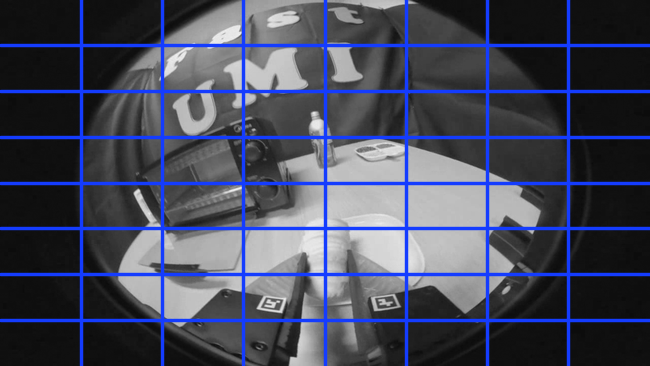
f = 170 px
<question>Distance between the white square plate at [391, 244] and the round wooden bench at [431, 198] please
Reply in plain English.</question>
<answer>Measured point to point, the white square plate at [391, 244] and the round wooden bench at [431, 198] are 5.9 inches apart.</answer>
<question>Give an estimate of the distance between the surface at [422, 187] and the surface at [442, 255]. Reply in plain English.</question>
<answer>The direct distance between the surface at [422, 187] and the surface at [442, 255] works out to 8.0 inches.</answer>
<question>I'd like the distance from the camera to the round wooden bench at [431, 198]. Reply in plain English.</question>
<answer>Seen from the camera, the round wooden bench at [431, 198] lies at a depth of 10.5 inches.</answer>
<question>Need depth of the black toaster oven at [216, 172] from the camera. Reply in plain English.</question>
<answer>From the lens, the black toaster oven at [216, 172] is about 16.9 inches away.</answer>
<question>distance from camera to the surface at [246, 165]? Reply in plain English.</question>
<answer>The z-distance from the camera to the surface at [246, 165] is 10.1 inches.</answer>
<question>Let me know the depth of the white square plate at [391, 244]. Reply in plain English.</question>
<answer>The camera sees the white square plate at [391, 244] at a depth of 7.4 inches.</answer>
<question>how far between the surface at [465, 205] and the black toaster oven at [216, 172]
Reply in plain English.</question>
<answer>Taking depth into account, the surface at [465, 205] and the black toaster oven at [216, 172] are 25.0 inches apart.</answer>
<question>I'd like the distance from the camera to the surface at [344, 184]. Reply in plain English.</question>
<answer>The camera is separated from the surface at [344, 184] by 15.8 inches.</answer>
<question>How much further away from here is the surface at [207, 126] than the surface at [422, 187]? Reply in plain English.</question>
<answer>Along the depth axis, the surface at [207, 126] lies beyond the surface at [422, 187] by 11.1 inches.</answer>
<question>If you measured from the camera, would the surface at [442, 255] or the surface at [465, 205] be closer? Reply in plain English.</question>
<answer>Comparing the surface at [442, 255] with the surface at [465, 205], the nearer to the camera is the surface at [442, 255].</answer>
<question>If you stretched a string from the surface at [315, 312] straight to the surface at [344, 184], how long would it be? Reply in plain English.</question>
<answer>Taking depth into account, the surface at [315, 312] and the surface at [344, 184] are 12.8 inches apart.</answer>
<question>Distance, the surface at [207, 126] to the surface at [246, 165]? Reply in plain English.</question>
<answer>The distance of the surface at [207, 126] from the surface at [246, 165] is about 25.2 inches.</answer>
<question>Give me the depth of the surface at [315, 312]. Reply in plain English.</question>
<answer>Judging by eye, the surface at [315, 312] is 4.6 inches from the camera.</answer>
